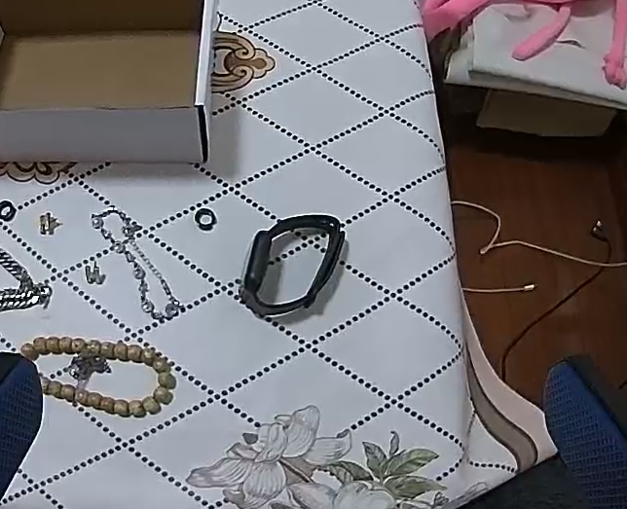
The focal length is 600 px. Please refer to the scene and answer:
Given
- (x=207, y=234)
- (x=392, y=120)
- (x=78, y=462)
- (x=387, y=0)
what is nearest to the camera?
(x=78, y=462)

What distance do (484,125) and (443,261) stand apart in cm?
51.8

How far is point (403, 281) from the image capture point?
15.08 inches

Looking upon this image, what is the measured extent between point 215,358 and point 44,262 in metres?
0.127

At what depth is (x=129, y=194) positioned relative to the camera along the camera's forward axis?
382mm

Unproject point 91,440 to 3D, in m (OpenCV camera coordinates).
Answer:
(-0.131, 0.114, 0.330)

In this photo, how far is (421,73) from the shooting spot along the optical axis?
0.437 meters

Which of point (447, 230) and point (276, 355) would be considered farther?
point (447, 230)

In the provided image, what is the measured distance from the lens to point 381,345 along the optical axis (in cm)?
36.9

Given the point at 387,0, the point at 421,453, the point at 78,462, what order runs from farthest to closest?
the point at 387,0, the point at 421,453, the point at 78,462

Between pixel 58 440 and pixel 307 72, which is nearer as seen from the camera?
pixel 58 440

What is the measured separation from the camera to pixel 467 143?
0.926 metres

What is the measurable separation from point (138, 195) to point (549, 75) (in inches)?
24.11

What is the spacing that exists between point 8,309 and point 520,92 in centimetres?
69.0

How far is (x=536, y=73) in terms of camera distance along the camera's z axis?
0.752 metres

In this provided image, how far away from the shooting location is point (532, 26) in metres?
0.808

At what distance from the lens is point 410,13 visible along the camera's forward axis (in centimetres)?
45.5

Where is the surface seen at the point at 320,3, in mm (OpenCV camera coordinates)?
(7, -199, 450)

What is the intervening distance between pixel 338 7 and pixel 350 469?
34.2 cm

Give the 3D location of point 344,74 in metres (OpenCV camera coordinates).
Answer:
(0.023, -0.132, 0.429)

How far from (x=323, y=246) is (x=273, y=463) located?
14.0cm

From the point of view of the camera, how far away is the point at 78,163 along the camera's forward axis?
0.383m

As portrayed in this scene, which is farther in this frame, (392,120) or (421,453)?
(392,120)
